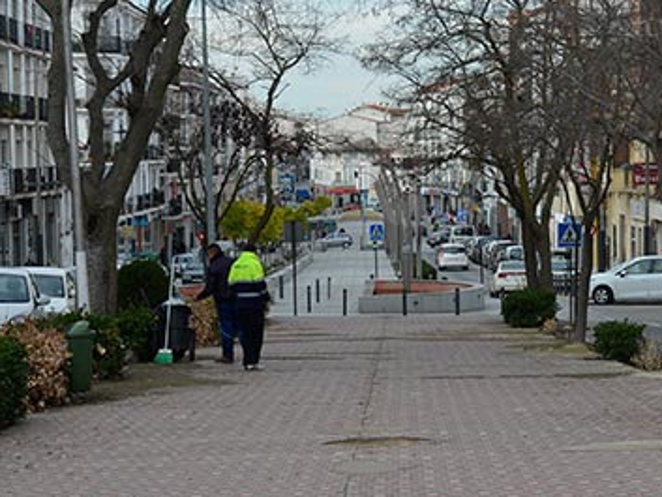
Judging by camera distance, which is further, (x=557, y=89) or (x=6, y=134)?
(x=6, y=134)

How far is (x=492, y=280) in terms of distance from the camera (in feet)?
218

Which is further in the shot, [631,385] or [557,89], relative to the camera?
[557,89]

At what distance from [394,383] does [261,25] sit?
21562 millimetres

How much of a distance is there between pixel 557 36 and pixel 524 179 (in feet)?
21.1

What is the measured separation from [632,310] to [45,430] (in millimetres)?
36499

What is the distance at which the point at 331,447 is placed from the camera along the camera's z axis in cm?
1349

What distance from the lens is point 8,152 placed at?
249 ft

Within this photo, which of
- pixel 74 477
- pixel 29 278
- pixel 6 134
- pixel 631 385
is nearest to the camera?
pixel 74 477

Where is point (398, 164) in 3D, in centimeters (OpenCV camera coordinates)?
(167, -209, 4580)

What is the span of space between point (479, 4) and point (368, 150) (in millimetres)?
14355

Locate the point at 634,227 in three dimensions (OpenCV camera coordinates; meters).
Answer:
(12.58, -0.85, 76.73)

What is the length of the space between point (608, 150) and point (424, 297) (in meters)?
20.1

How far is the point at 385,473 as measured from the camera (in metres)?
12.0

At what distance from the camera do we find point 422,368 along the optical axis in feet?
78.8

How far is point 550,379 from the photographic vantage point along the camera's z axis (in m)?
20.9

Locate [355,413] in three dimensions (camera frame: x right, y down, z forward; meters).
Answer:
(0.21, 1.46, 16.29)

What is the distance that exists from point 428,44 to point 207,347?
10063mm

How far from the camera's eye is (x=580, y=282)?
1293 inches

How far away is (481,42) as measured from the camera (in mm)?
35822

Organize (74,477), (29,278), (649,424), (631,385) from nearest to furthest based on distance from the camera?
1. (74,477)
2. (649,424)
3. (631,385)
4. (29,278)

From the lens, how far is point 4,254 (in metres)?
75.3

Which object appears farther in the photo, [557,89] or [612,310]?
[612,310]
